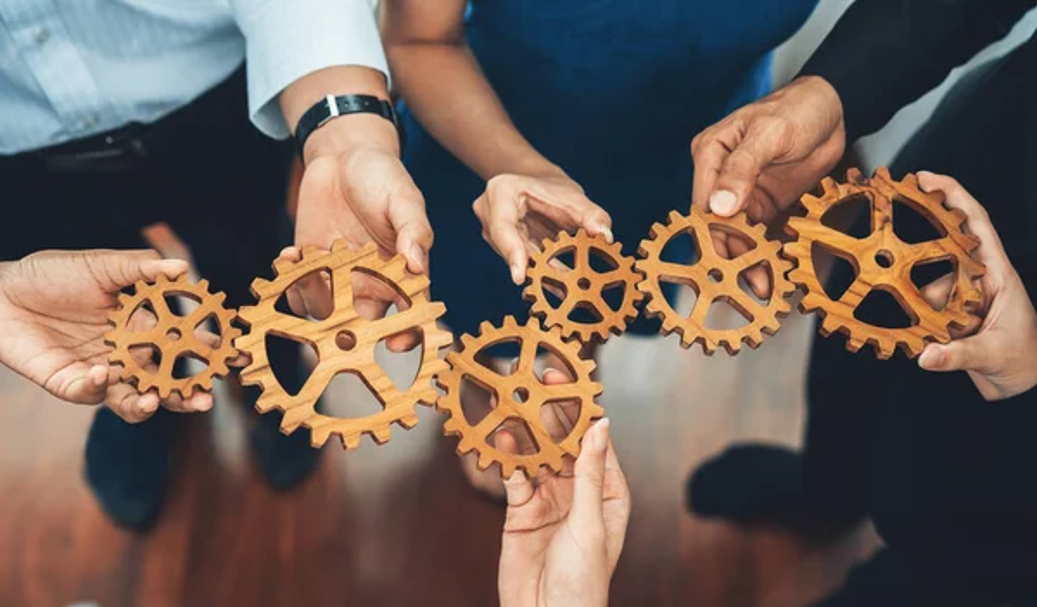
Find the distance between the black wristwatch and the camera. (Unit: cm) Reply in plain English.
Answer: Roughly 86.8 cm.
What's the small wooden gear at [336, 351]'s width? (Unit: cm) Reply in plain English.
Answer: 12.5 cm or so.
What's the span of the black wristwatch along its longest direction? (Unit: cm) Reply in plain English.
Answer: Best guess, 6.7 cm.
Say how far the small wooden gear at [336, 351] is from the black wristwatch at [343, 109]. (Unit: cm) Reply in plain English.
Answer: Looks like 20.3 cm.
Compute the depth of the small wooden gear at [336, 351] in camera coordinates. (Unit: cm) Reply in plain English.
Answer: Roughly 74.8 cm.
